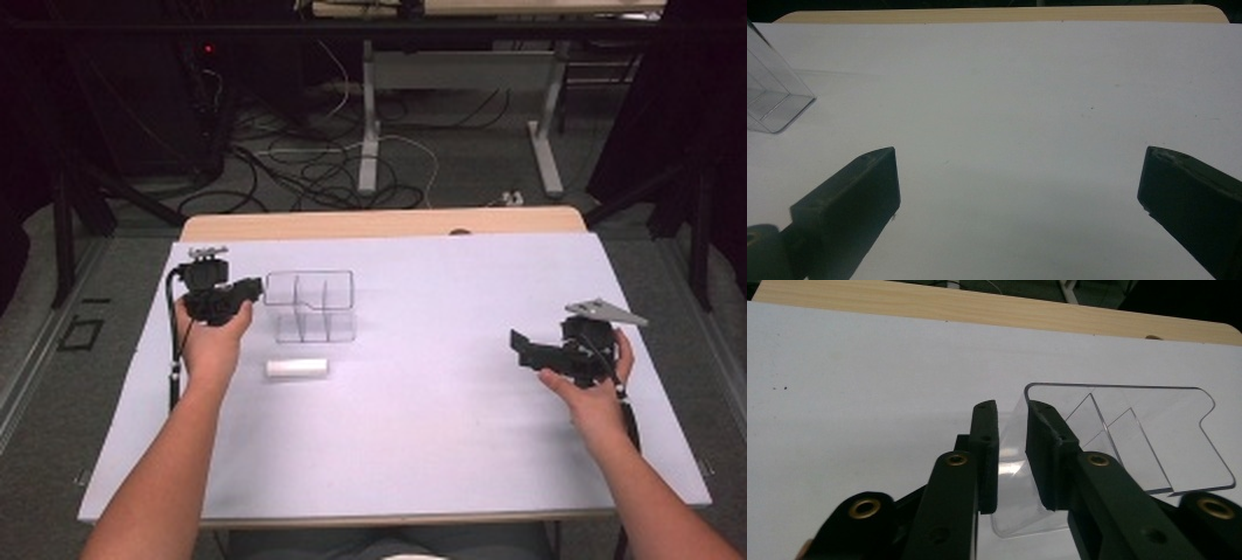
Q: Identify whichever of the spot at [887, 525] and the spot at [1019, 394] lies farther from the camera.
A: the spot at [1019, 394]
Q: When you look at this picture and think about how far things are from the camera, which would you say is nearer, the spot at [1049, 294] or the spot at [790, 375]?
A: the spot at [790, 375]
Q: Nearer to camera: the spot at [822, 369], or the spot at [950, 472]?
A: the spot at [950, 472]
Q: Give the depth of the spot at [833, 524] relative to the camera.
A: 0.056 meters
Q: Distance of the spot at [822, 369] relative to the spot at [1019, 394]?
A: 0.185 meters
